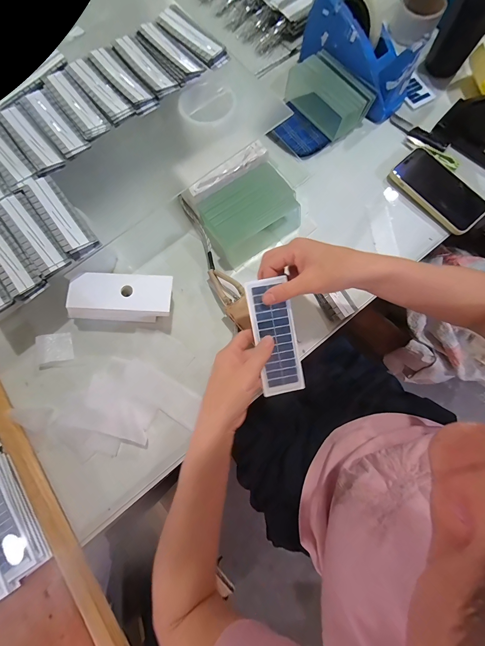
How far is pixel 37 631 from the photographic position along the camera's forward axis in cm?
33.9

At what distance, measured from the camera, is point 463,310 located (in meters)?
0.329

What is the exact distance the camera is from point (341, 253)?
1.000ft

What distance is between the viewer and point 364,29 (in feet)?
1.440

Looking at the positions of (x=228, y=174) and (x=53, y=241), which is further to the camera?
(x=228, y=174)

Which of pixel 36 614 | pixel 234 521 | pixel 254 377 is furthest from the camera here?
pixel 234 521

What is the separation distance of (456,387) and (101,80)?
1.524m

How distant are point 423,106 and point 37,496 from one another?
0.912 m

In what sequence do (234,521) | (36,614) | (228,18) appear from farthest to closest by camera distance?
(234,521)
(228,18)
(36,614)

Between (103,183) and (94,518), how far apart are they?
1.596 feet

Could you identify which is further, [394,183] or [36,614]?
[394,183]

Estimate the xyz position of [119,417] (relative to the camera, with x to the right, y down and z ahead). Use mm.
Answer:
(-175, 133, 380)

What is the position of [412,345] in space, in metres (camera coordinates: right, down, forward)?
(0.562, 0.074, 0.888)

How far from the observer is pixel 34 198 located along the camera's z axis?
1.217 ft

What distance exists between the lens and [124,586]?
63.9cm

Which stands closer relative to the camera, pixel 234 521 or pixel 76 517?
pixel 76 517

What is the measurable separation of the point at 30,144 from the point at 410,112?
0.655 m

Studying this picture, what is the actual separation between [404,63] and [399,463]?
1.974ft

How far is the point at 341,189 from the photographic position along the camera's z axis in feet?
1.574

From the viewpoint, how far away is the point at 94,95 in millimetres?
407

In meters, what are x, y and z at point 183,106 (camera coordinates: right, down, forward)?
(-0.091, -0.332, 0.411)

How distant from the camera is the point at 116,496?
0.383 meters

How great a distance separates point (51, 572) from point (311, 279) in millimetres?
501
